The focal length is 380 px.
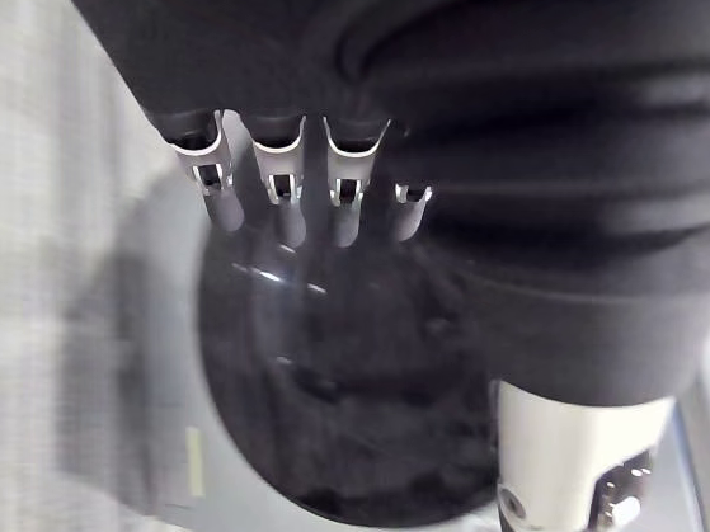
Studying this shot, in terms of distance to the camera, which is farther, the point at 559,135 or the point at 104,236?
the point at 104,236

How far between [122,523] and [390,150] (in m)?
0.681

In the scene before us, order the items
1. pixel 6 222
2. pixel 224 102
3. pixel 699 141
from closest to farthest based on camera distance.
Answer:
pixel 699 141 < pixel 224 102 < pixel 6 222

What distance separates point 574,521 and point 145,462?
64.0cm

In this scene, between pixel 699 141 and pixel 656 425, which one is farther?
pixel 656 425

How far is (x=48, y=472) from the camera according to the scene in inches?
18.76

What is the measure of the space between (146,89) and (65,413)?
0.603m

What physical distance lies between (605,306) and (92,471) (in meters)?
0.664

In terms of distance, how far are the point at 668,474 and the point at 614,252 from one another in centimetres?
26.3

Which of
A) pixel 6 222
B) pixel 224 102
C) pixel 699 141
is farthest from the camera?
pixel 6 222

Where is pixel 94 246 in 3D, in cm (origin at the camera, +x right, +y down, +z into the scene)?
(-39.7, -2.7, 58.8)

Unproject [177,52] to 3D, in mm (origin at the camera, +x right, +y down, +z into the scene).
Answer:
(-30, -36, 68)

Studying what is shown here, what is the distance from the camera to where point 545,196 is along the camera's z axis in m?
0.060

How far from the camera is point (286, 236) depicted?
0.178 m

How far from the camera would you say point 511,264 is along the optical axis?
7.0cm

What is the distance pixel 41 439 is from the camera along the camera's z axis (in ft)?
1.577

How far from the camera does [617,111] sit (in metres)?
0.049

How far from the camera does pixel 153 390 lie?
1.941ft

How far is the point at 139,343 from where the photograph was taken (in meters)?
0.597

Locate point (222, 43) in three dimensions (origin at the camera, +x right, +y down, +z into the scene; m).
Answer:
(-0.022, -0.036, 0.065)

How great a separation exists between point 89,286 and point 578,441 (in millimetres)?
661

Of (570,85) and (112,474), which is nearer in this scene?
(570,85)

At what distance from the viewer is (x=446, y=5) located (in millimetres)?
50
